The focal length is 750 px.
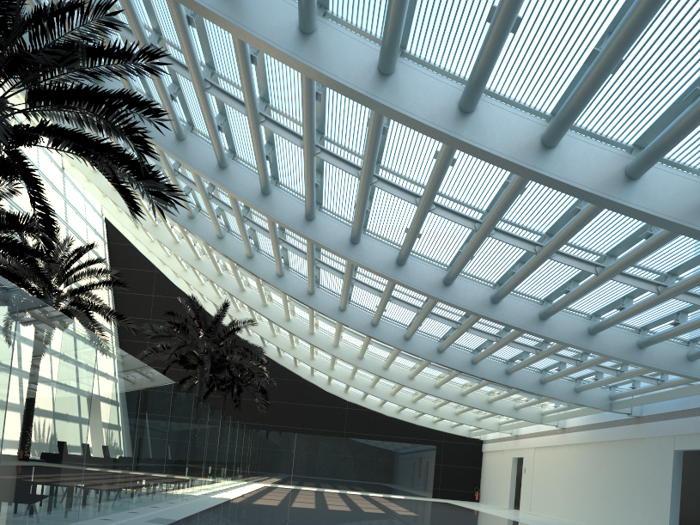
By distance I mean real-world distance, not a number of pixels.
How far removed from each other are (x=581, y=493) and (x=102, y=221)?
27.5 meters

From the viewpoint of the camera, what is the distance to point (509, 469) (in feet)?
106

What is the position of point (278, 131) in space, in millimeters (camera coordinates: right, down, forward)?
(-1071, -1897, 11817)

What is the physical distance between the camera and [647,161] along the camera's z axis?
26.3 feet

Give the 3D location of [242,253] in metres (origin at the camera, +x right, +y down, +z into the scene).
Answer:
(-2.90, -0.21, 20.61)

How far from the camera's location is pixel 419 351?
66.1 ft

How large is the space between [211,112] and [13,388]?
633 centimetres

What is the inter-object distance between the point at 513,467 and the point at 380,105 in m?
26.5

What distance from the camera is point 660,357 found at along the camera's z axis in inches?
558

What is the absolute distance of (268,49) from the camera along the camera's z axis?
8.75m

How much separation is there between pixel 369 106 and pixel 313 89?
142 centimetres

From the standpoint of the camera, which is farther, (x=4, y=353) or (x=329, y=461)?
(x=329, y=461)

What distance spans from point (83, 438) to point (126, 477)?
269cm

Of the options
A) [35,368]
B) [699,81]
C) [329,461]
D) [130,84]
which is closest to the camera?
[699,81]

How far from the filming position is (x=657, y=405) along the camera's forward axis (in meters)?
19.1

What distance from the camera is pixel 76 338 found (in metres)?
9.64

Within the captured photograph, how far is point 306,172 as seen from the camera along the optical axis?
487 inches

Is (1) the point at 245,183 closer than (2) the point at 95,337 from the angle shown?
No

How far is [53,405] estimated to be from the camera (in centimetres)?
884

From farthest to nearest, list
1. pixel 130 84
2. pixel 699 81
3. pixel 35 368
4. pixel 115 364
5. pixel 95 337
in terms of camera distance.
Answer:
pixel 130 84, pixel 115 364, pixel 95 337, pixel 35 368, pixel 699 81

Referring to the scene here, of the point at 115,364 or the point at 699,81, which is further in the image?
the point at 115,364

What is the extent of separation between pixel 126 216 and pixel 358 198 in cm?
2331

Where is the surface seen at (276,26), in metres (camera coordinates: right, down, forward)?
(-0.80, -2.46, 8.70)
